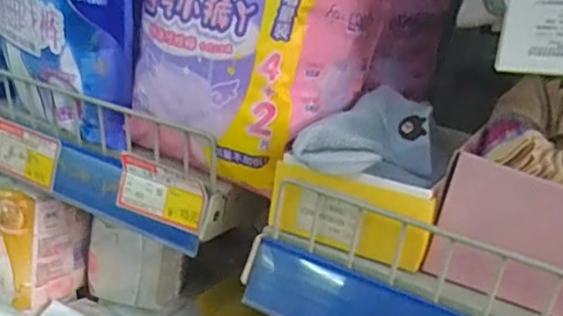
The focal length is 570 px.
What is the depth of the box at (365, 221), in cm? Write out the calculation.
Edges: (271, 194), (433, 224)
Real size ≈ 9.2 cm
Size in pixels = √((433 - 271)² + (224 - 194)²) = 165 px
Depth = focal length · real size / size in pixels = 570 · 9.2 / 165 = 31.8 cm
